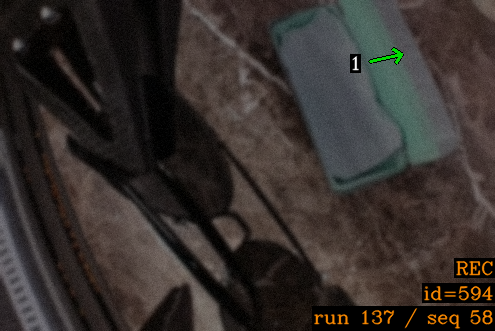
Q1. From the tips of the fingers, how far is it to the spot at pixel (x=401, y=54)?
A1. 7 inches

